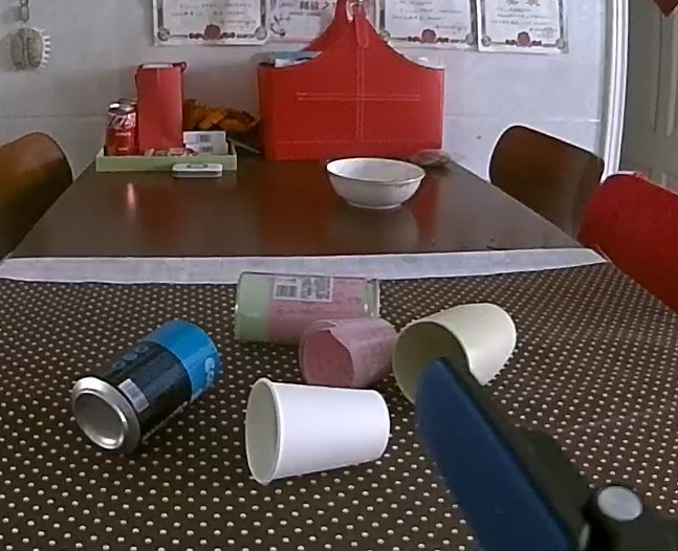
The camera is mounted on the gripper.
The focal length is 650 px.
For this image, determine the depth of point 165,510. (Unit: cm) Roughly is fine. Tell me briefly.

Measured from the camera, point 165,510 is 40 cm away.

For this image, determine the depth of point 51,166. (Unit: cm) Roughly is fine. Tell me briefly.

Measured from the camera, point 51,166 is 120 cm away.

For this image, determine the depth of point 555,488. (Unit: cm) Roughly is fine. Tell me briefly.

Measured from the camera, point 555,488 is 9 cm away.

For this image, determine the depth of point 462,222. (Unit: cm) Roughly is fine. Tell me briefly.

Measured from the camera, point 462,222 is 103 cm away.

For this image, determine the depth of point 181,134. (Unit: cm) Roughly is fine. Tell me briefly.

Measured from the camera, point 181,134 is 137 cm away.

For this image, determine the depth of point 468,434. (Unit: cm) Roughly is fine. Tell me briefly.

Measured from the camera, point 468,434 is 10 cm away.

